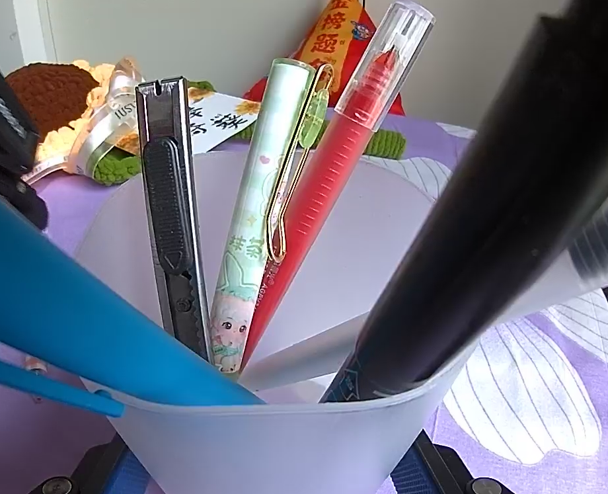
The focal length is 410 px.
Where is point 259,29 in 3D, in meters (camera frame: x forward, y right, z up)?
(0.527, -0.057, 0.316)

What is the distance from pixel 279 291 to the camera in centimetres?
9.3

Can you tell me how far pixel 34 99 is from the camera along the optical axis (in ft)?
0.860

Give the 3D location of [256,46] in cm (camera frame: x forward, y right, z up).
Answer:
(54.4, -6.3, 29.5)

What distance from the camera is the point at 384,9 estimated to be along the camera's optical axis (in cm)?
49.0

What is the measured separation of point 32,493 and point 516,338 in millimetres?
194

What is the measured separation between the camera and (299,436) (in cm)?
5.8

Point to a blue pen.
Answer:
(10, 286)

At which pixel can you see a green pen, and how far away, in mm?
(268, 220), 87 mm

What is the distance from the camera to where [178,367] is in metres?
0.055

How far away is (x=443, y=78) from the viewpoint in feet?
1.764

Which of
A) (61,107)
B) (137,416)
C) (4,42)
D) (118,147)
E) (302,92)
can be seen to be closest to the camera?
(137,416)

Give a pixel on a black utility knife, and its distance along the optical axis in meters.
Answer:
(172, 220), 0.080 meters

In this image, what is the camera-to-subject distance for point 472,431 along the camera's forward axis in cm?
13.4

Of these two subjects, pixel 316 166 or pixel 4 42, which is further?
pixel 4 42

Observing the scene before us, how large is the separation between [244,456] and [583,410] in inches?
6.28

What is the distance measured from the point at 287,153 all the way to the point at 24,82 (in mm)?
317

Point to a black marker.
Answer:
(519, 194)

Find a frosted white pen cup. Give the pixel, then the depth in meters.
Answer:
[275, 465], 0.063 meters

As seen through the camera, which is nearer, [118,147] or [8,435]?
[8,435]

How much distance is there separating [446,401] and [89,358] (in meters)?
0.139

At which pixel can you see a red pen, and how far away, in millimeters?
(341, 167), 87 millimeters

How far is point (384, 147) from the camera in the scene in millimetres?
305
